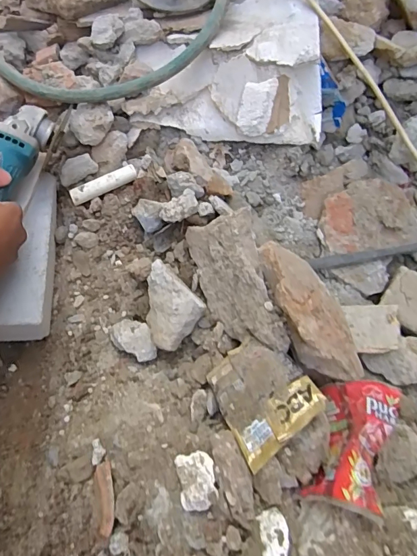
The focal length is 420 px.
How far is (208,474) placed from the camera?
0.415 meters

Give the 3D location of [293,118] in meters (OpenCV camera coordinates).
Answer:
(0.110, -0.212, 0.530)

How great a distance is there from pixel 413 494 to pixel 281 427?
0.134 metres

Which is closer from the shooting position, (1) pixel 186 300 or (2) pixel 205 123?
(1) pixel 186 300

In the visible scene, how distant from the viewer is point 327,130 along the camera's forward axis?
1.825 ft

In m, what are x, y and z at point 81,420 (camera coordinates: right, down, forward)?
(-0.140, 0.142, 0.499)

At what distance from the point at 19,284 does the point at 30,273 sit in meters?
0.017

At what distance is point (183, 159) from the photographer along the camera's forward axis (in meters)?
0.536

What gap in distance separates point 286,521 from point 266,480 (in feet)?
0.110

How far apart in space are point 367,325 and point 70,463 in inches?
13.53

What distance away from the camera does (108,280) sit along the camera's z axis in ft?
1.777

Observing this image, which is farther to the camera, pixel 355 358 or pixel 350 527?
pixel 355 358

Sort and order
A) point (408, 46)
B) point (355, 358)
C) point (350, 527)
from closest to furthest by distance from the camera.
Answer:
point (350, 527) < point (355, 358) < point (408, 46)

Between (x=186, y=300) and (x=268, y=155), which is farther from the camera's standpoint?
(x=268, y=155)

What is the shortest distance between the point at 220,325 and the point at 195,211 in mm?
139

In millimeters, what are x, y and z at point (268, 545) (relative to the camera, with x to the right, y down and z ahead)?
(44, 202, 415)

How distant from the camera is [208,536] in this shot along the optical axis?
40.9 centimetres

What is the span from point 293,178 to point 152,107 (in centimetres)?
22.3

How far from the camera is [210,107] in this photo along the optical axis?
21.71 inches

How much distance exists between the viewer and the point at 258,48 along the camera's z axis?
1.659ft

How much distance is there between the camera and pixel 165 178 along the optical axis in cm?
54.8

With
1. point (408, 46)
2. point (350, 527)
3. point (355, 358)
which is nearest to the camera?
point (350, 527)

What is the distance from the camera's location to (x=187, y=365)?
20.31 inches
